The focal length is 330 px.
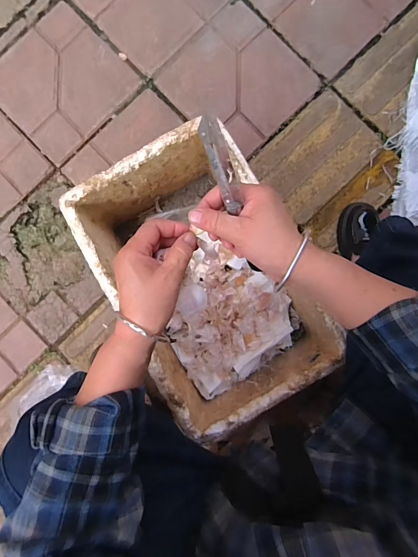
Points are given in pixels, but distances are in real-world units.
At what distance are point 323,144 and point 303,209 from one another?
162 millimetres

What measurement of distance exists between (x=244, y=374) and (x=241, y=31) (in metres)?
0.797

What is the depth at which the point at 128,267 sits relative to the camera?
0.989 ft

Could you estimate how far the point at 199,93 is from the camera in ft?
2.641

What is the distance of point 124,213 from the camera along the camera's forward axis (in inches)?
28.31

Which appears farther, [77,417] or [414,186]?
[414,186]

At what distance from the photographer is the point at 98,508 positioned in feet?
0.954

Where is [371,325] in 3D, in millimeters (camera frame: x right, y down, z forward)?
(142, 41, 291)

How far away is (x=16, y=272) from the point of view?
0.812 metres

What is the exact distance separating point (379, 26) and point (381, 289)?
0.836 m

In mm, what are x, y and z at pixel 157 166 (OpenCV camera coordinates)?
(-93, -202, 600)

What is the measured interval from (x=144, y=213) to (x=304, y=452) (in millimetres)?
594

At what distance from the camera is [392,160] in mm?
789

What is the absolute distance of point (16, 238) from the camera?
0.809 meters

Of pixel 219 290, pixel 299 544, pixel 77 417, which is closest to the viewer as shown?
pixel 299 544

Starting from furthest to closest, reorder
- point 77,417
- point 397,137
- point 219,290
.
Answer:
point 397,137, point 219,290, point 77,417

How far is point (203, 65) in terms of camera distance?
802 millimetres

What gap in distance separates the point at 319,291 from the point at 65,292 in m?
0.675

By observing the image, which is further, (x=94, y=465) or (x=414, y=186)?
(x=414, y=186)

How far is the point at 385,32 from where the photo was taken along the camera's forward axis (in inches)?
31.45

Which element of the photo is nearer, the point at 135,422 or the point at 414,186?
the point at 135,422

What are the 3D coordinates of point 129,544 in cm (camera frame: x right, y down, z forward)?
(-6.9, 23.3, 29.1)

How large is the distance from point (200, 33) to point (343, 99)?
1.243ft
